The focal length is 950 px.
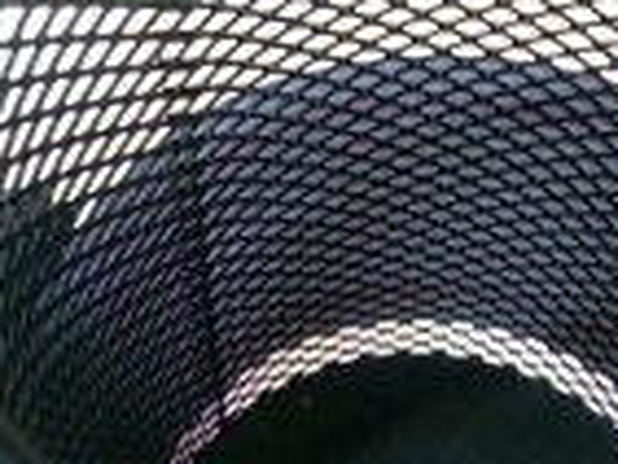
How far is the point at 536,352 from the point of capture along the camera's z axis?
15.0cm

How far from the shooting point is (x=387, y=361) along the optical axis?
0.152 m

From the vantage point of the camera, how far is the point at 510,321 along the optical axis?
0.149 m

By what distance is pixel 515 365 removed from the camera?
0.499 feet
